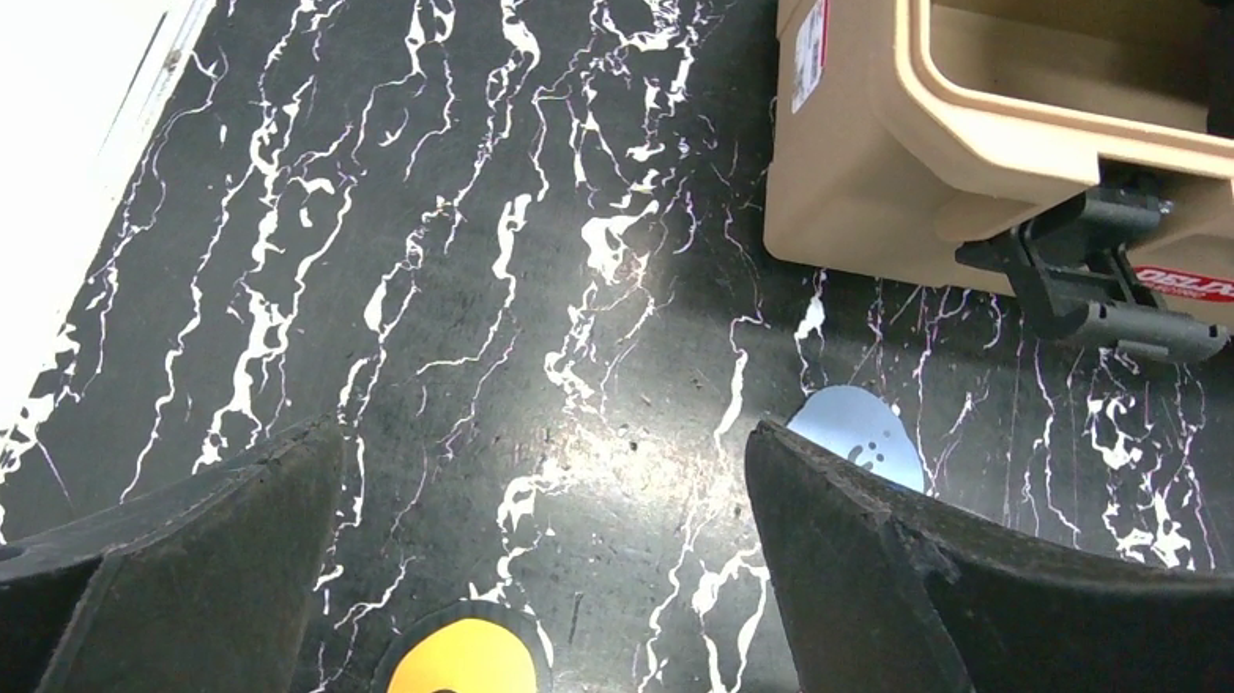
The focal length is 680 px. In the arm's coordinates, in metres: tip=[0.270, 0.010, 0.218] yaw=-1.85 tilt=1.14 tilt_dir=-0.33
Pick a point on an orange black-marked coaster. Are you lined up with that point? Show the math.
Orange black-marked coaster: at (460, 673)
Spot straight below the gripper: (502, 488)
Gap right in the image ~ -0.019 m
Gap up in the image ~ -0.087 m
Image right, in the arm's axes = (cos(yaw), sin(yaw)) = (cos(-1.85), sin(-1.85)) = (-0.276, -0.961)
Image up, in the arm's axes = (-sin(yaw), cos(yaw)) = (0.961, -0.276)
Move = gap right * image right + gap up * image up = -0.019 * (-0.276, -0.961) + (-0.087) * (0.961, -0.276) = (-0.078, 0.042) m
Goal = tip + move = (0.270, 0.010) + (-0.078, 0.042) = (0.192, 0.052) m
Distance to move = sqrt((-0.078)**2 + 0.042**2) = 0.089 m
Lined up (within 0.02 m)? 0.089 >= 0.02, so no
